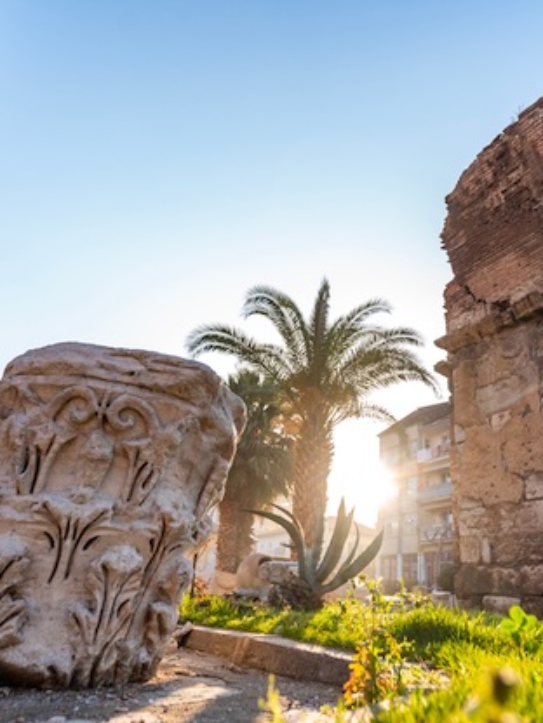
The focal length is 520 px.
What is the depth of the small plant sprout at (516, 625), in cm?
243.4
